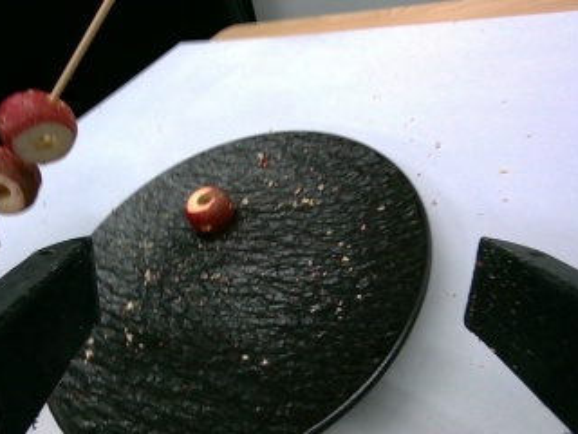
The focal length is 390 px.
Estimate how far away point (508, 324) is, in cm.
7.8
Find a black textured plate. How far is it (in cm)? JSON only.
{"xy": [250, 335], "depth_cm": 17.9}
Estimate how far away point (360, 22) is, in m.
0.426
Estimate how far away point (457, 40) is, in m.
0.308
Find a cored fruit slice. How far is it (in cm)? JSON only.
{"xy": [33, 120], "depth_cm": 16.0}
